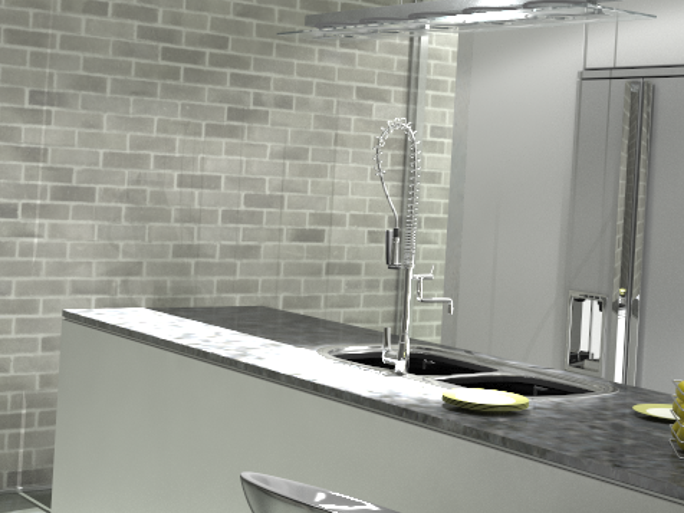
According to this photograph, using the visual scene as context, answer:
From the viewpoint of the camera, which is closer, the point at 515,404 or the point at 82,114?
the point at 515,404

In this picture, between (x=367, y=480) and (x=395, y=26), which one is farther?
(x=395, y=26)

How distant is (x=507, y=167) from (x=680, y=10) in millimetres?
1072

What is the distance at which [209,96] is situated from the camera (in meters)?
6.32

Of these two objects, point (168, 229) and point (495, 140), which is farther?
point (168, 229)

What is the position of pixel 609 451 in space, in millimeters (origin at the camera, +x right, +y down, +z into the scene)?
(579, 421, 2810)

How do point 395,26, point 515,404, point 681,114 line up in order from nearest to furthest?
point 515,404 → point 395,26 → point 681,114

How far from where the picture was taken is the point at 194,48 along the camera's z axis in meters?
6.24

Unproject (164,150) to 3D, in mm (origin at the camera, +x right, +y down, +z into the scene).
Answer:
(-869, -520, 6195)

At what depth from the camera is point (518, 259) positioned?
5.52m

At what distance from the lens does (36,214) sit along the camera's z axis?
582cm

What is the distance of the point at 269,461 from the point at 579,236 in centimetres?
204

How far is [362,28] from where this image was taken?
13.9 feet

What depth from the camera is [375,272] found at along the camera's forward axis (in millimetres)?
7071

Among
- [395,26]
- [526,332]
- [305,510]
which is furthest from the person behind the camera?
[526,332]

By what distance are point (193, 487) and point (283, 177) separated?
2.89m

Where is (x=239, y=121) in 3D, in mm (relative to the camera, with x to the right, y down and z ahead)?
(-523, -687, 6442)

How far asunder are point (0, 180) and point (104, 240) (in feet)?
1.96

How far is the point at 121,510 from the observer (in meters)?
4.35

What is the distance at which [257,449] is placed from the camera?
3.70 m

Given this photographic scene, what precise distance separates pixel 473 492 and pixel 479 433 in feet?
0.45

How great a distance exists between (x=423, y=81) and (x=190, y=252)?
65.7 inches

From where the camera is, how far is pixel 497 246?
5623 millimetres
